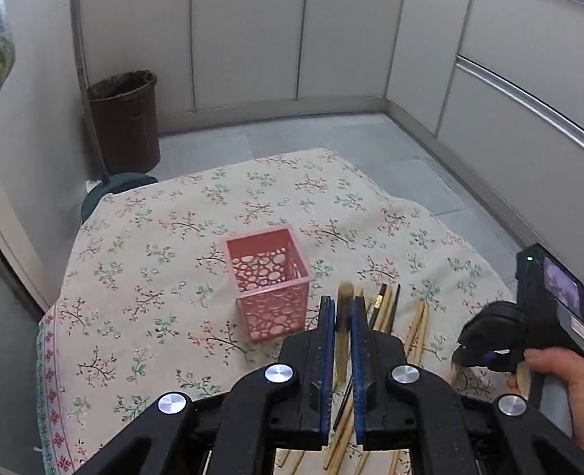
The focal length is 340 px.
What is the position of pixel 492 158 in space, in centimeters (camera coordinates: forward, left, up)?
(87.6, -59.2, 23.6)

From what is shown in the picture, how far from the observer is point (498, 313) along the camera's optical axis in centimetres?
23.2

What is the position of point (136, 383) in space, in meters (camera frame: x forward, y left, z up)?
(0.328, 0.178, -0.160)

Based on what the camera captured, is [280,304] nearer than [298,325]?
Yes

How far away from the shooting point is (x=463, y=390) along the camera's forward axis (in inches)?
12.68

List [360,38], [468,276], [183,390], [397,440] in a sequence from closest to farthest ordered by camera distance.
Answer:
[397,440] < [183,390] < [468,276] < [360,38]

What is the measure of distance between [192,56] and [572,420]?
130.2 centimetres

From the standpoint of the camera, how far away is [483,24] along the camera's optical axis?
0.742 meters

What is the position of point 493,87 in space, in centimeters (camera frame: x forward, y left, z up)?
(79.0, -56.9, 43.6)

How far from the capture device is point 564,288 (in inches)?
9.10

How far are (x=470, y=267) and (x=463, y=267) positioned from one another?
0.035 ft

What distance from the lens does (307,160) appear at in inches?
24.55

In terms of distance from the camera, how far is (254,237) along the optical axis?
0.356 m

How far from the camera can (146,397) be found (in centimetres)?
31.7

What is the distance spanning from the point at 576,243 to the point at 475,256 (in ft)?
1.493

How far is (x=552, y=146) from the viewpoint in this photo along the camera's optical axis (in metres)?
0.649

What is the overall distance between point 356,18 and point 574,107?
2.855 feet

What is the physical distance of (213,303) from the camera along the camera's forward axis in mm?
408

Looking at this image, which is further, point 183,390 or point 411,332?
point 411,332

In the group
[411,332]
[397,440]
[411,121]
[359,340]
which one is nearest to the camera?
[397,440]

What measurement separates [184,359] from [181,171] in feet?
2.758

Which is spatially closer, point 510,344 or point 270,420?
point 270,420

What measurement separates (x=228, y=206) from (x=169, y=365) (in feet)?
0.866
